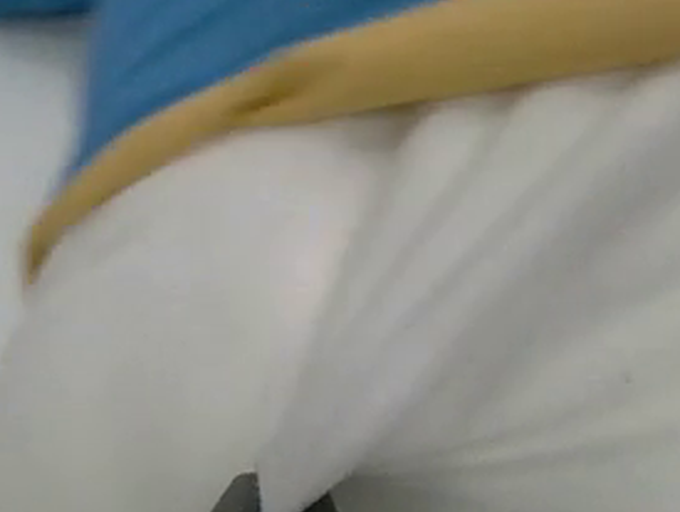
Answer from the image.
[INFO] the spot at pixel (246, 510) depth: 0.122 metres
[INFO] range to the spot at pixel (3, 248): 0.365 metres
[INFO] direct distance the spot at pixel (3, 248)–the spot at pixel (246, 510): 0.270 metres
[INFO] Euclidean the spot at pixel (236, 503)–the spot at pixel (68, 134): 0.291 metres
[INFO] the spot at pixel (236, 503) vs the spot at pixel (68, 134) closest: The spot at pixel (236, 503)
